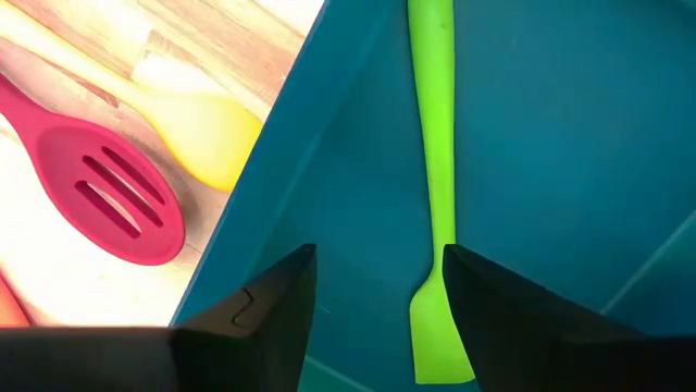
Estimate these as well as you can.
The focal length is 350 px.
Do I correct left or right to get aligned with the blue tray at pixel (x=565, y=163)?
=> Right
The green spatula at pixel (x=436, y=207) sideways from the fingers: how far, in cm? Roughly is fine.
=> Right by 3 cm
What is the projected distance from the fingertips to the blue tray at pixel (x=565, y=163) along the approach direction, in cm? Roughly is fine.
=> 6 cm
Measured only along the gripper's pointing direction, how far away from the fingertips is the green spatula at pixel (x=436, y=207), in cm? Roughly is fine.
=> 6 cm
